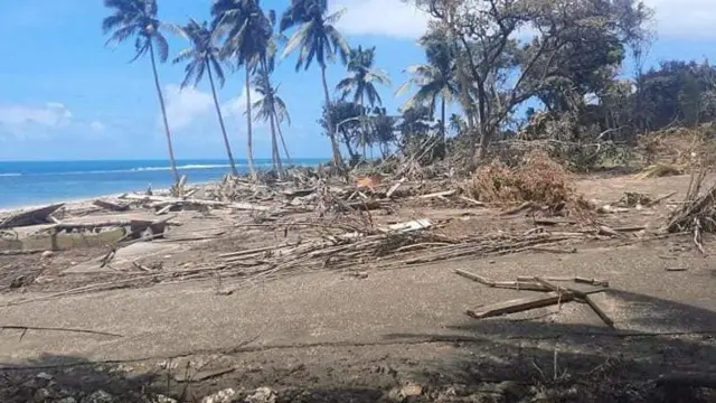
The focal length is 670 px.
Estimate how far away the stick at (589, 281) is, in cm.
693.6
